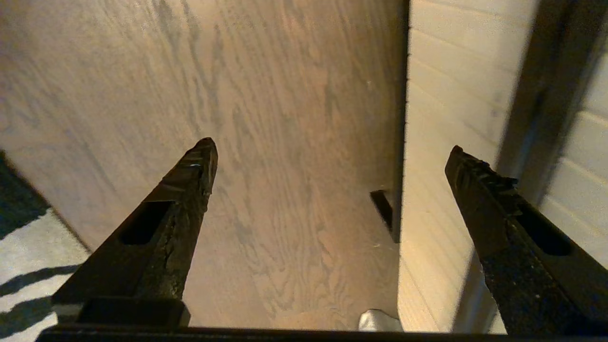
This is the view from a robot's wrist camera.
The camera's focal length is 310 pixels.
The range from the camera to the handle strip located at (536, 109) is 12.3 cm.
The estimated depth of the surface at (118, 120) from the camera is 35.9 cm.
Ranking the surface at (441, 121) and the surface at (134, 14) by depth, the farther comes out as the surface at (134, 14).
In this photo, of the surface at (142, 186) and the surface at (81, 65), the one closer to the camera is the surface at (81, 65).
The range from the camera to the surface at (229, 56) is 34.3 cm.
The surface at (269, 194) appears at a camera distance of 46.1 cm.
